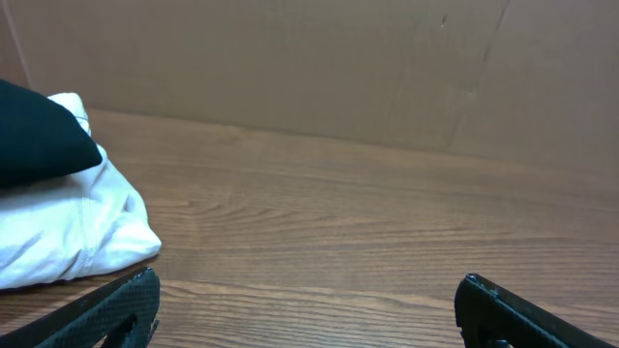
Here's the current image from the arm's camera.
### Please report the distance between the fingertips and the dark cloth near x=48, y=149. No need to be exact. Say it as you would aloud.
twenty-six centimetres

